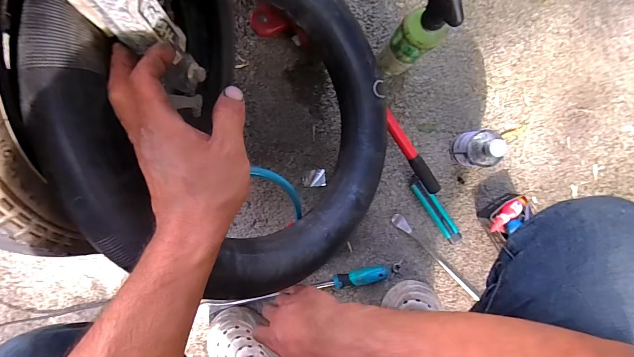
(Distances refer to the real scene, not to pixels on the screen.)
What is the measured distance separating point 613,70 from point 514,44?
20.3 cm

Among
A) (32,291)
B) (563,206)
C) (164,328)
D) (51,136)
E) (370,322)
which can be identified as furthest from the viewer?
(32,291)

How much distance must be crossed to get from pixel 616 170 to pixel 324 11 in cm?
66.9

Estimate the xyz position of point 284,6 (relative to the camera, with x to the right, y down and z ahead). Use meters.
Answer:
(-0.041, -0.217, 0.422)

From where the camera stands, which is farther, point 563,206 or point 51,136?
point 563,206

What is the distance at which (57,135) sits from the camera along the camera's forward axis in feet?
0.838

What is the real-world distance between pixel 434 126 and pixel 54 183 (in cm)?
59.3

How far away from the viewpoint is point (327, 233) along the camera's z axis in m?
0.426

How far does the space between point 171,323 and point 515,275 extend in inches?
13.93

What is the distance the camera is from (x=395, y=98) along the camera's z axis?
2.105 feet

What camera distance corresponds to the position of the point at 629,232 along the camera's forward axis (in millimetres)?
317

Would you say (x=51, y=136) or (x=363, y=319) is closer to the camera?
(x=51, y=136)

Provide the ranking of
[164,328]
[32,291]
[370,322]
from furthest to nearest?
[32,291] → [370,322] → [164,328]

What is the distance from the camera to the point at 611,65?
0.649 meters

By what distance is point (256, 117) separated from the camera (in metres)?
0.631

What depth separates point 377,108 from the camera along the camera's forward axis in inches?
18.68

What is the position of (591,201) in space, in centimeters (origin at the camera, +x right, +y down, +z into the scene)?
(29.0, 2.5, 35.5)

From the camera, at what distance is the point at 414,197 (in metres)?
0.657

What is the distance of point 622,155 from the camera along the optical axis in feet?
2.190

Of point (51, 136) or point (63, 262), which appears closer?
point (51, 136)

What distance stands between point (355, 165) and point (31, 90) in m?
0.351

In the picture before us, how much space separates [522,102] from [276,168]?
496 mm

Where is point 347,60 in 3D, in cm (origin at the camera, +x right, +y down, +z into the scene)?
(4.1, -16.0, 45.1)
